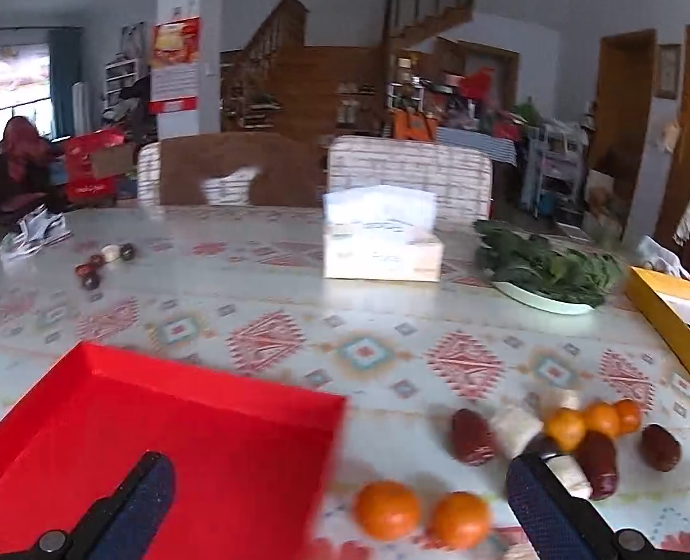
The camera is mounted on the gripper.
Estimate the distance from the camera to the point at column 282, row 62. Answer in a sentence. The depth at the point at column 282, row 62 is 401cm.
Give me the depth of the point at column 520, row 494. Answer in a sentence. The point at column 520, row 494 lies at roughly 8cm from the camera.
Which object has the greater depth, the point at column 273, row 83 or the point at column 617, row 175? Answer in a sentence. Comparing the point at column 617, row 175 and the point at column 273, row 83, the more distant object is the point at column 273, row 83.
